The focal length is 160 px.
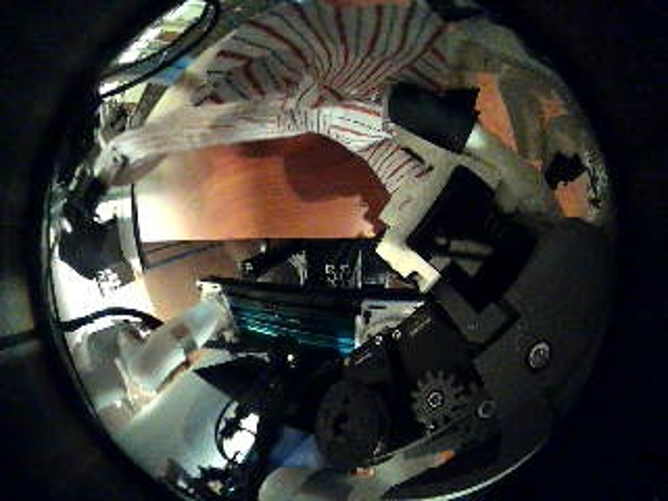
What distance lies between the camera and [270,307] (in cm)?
31.8

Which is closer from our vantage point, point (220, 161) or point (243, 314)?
point (220, 161)

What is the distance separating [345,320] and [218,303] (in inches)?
13.05

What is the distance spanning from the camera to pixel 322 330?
295mm

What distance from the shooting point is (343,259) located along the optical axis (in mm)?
322

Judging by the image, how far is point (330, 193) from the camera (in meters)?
0.175

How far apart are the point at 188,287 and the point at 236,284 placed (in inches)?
84.81

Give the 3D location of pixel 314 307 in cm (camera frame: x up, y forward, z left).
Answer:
(-11.7, 28.8, 2.7)

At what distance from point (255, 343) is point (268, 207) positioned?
384 mm

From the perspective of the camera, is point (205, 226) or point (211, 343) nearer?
point (205, 226)

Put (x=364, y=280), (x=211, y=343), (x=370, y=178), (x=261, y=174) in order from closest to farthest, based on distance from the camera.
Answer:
(x=370, y=178)
(x=261, y=174)
(x=211, y=343)
(x=364, y=280)

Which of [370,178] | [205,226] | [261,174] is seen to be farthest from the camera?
[205,226]

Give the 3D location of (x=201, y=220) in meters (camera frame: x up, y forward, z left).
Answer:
(0.050, 0.247, 0.242)

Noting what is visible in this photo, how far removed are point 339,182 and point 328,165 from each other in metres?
0.023

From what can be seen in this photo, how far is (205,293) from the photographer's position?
364 mm

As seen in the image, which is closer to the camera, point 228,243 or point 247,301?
point 247,301

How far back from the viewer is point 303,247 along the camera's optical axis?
2.148 feet

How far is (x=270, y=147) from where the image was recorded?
0.180 meters

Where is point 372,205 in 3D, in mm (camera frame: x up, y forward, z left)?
(45, 166, -48)

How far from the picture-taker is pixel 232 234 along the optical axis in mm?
231

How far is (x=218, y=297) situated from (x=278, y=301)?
190 mm

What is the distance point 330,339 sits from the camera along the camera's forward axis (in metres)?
0.295

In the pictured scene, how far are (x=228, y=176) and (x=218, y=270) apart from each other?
148.7 centimetres
